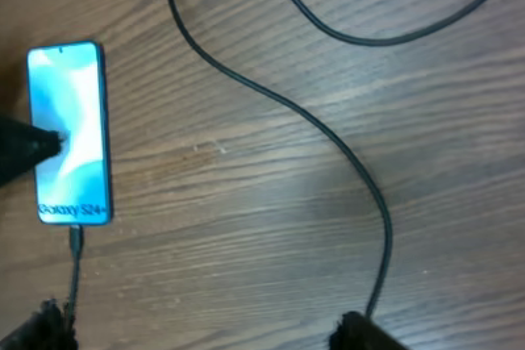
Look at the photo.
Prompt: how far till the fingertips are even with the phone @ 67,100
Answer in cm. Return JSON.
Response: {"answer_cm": 29.1}

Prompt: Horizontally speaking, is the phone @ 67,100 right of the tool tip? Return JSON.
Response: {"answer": false}

